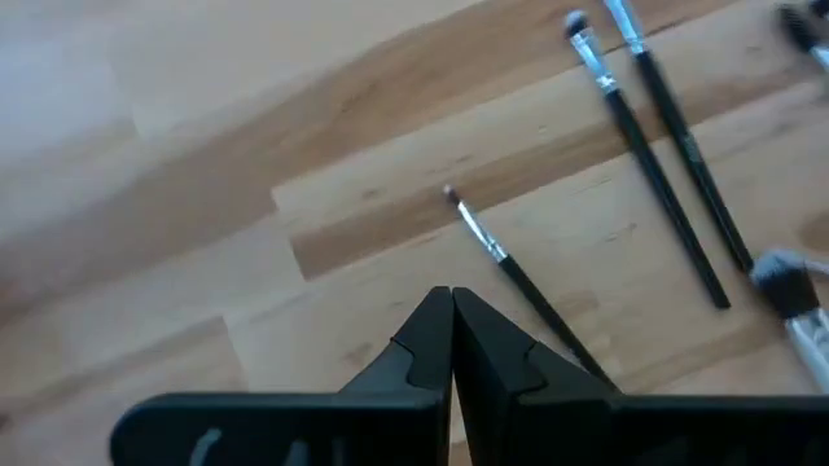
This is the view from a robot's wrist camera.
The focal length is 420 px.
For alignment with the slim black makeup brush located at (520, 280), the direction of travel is right.
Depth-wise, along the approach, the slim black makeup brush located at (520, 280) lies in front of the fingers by 67 mm.
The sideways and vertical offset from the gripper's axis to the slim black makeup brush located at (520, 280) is 34 mm right and 24 mm down.
